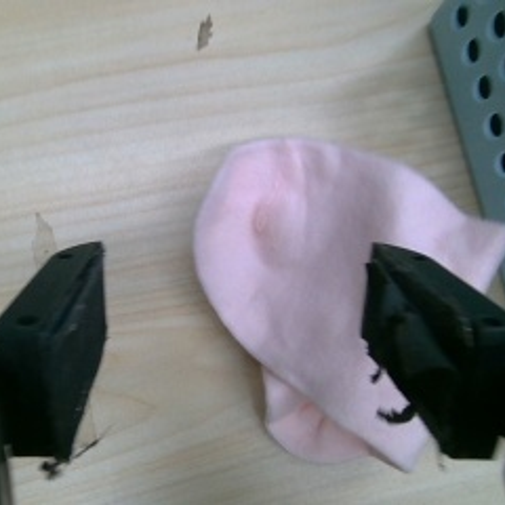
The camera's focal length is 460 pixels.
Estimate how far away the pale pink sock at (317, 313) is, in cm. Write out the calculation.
Actual span ≈ 10.6 cm
Opposite edges: (268, 429), (383, 160)
Span in the image = √((383 − 268)² + (429 − 160)²) = 293 px
Distance = focal length × actual span ÷ span in the image = 460 × 10.6 ÷ 293 = 16.6 cm
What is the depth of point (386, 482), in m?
0.171
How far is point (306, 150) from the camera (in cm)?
17.4
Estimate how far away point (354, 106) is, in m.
0.191
